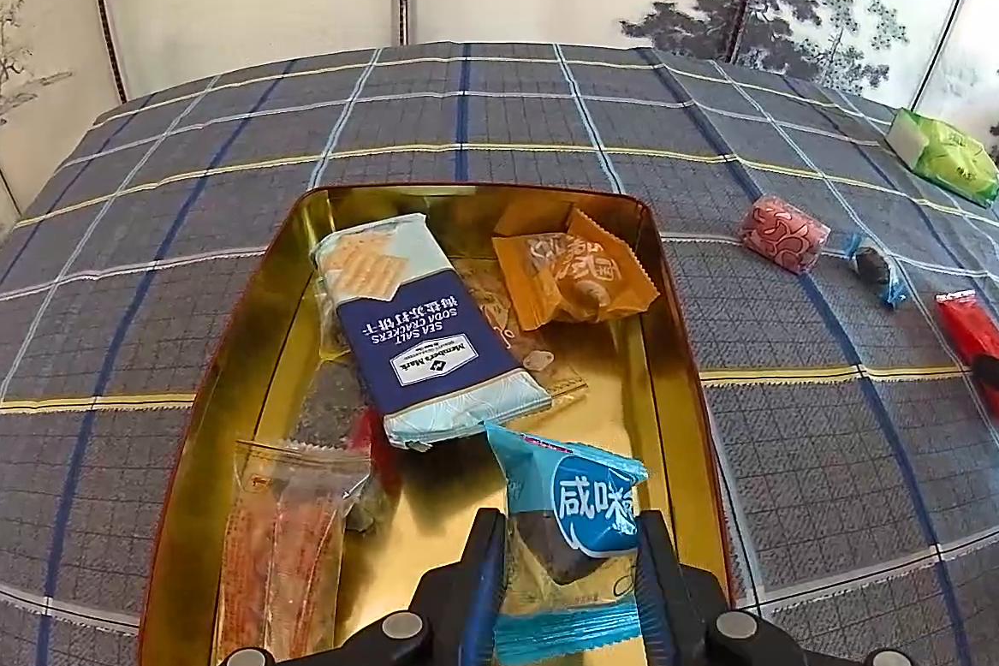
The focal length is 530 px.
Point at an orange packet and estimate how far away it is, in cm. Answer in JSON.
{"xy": [571, 276], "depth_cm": 23.4}
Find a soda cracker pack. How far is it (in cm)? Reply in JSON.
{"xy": [421, 332], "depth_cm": 19.1}
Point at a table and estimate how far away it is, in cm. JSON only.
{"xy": [832, 495], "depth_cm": 21.9}
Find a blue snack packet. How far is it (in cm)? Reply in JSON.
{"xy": [575, 503], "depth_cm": 11.4}
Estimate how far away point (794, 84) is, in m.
0.580
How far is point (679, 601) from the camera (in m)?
0.086
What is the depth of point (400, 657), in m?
0.070
